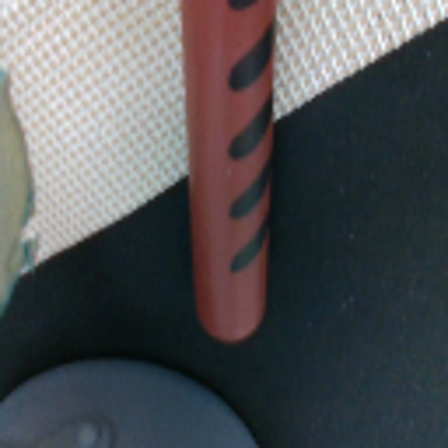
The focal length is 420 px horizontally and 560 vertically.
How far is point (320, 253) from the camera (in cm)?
12.0
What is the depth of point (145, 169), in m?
0.108
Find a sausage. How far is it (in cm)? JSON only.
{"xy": [229, 176], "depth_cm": 8.9}
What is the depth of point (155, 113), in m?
0.102
